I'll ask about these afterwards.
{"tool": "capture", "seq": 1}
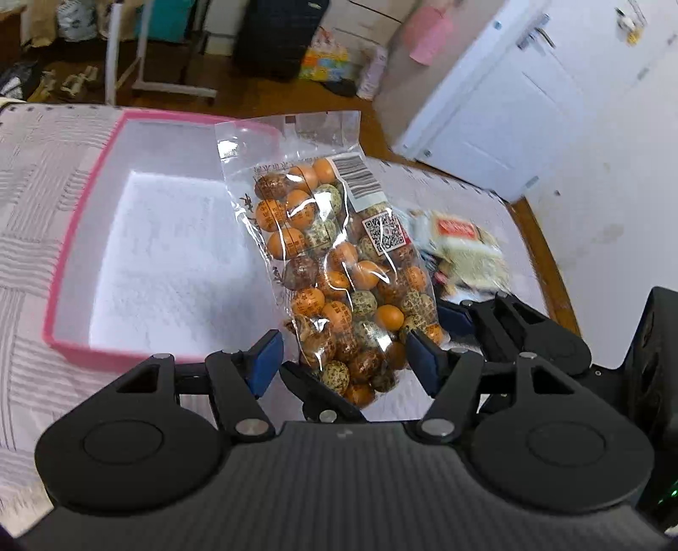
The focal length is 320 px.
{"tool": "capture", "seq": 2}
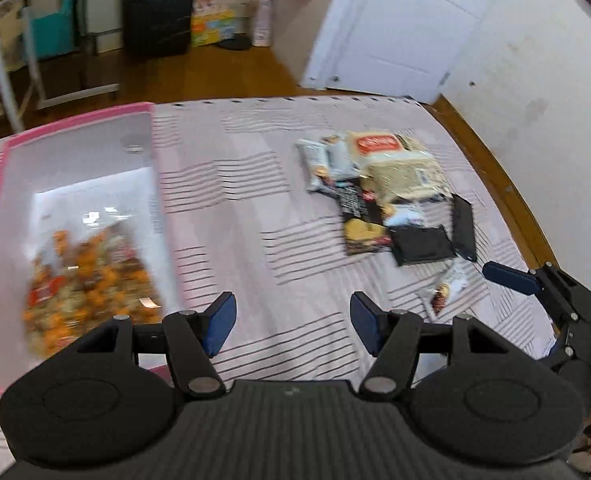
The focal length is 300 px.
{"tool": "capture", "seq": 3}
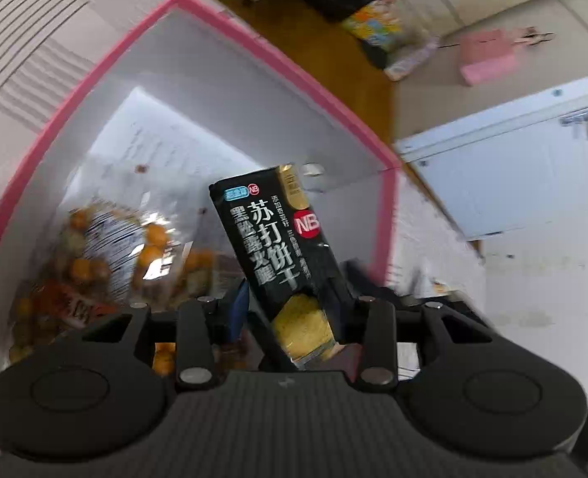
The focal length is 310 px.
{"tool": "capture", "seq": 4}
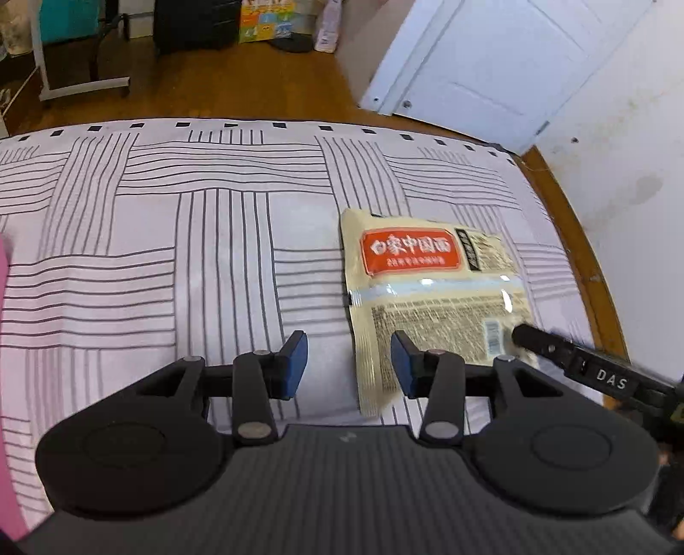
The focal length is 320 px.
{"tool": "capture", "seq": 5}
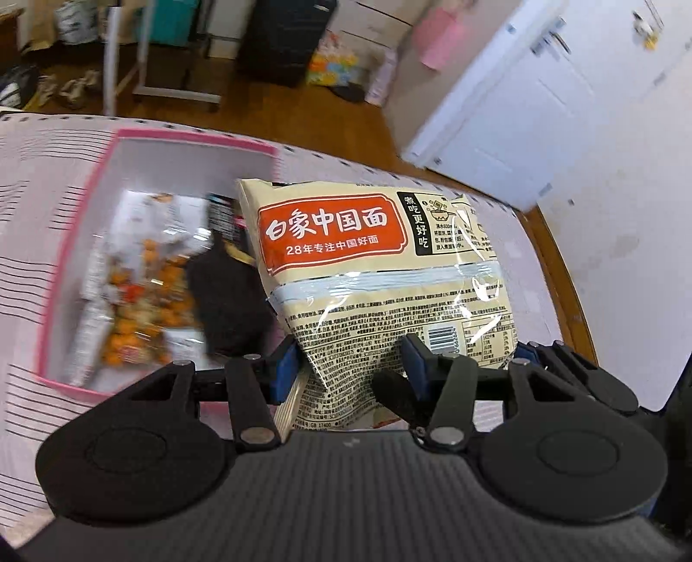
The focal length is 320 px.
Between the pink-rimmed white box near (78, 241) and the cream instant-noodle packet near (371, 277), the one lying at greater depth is the pink-rimmed white box.
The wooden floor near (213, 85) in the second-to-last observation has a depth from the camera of 0.96 m.
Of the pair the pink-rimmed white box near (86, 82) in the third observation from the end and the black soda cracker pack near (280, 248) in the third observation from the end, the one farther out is the black soda cracker pack.
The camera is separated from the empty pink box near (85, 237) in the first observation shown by 0.24 m.
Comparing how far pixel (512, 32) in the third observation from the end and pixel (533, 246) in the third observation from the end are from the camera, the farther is pixel (533, 246) in the third observation from the end.
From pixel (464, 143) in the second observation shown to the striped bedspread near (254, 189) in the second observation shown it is 1.74 m.
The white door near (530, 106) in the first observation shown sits 1.24 m from the camera.
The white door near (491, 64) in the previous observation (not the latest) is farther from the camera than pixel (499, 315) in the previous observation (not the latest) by 0.74 m.
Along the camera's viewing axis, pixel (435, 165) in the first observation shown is 1.60 m out.
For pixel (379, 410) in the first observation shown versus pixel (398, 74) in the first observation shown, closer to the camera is pixel (379, 410) in the first observation shown.
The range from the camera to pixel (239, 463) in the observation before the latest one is 0.05 m.
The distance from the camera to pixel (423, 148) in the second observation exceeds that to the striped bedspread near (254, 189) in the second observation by 0.09 m.
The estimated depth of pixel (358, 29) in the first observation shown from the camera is 1.43 m.
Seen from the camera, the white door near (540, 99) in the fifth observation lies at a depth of 1.17 m.
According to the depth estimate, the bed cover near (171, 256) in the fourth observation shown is 0.21 m from the camera.
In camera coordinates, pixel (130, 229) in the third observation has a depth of 0.16 m.
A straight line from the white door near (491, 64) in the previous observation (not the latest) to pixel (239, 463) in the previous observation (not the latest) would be 1.38 m long.
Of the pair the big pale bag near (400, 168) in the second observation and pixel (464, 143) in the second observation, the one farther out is pixel (464, 143) in the second observation.
